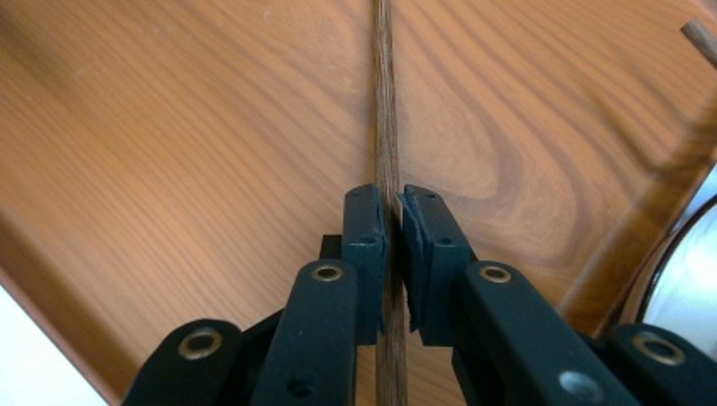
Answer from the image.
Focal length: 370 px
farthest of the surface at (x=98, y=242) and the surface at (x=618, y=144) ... The surface at (x=618, y=144)
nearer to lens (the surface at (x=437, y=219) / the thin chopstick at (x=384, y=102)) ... The surface at (x=437, y=219)
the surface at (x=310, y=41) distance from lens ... 13.9 centimeters
